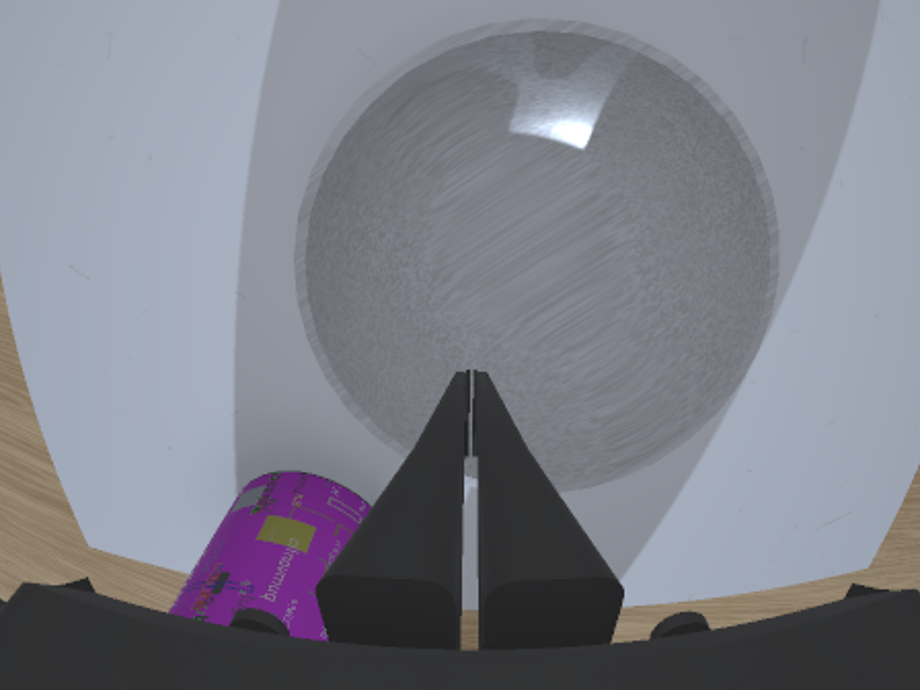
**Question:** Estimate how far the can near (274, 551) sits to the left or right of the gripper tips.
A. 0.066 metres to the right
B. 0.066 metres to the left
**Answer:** B

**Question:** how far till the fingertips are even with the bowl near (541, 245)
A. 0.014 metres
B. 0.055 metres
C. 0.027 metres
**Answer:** B

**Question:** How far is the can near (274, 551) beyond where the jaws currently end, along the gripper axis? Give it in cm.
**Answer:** 1.3 centimetres

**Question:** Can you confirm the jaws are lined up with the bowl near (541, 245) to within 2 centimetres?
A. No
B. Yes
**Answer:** A

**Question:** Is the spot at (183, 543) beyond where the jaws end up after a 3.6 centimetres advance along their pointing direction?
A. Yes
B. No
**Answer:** A

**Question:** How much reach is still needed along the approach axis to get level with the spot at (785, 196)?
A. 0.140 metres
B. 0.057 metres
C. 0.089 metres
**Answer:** B

